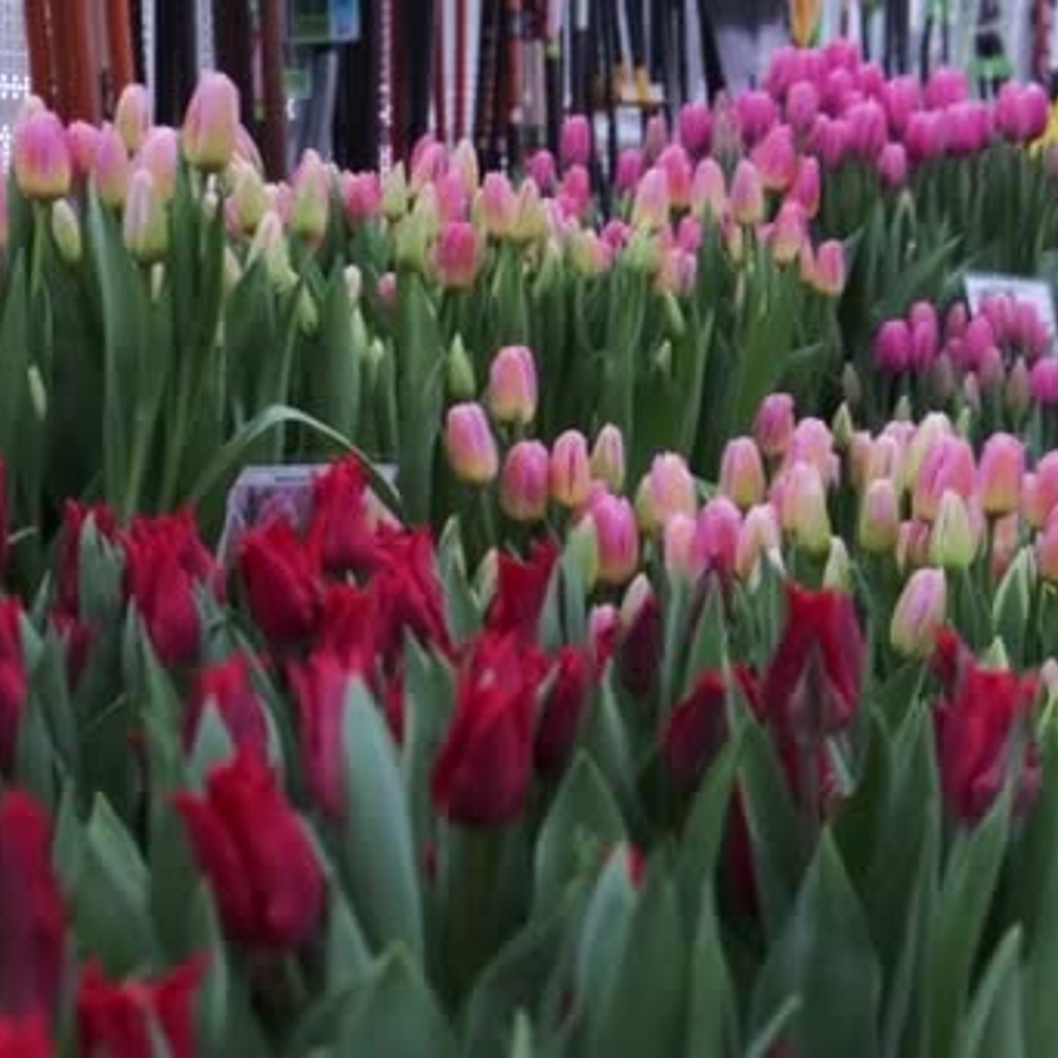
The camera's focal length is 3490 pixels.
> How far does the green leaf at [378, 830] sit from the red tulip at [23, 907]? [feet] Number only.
0.7
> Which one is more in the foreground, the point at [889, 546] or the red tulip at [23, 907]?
red tulip at [23, 907]
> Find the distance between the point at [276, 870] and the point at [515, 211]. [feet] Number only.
4.5
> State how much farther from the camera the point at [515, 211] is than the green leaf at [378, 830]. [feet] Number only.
4.0
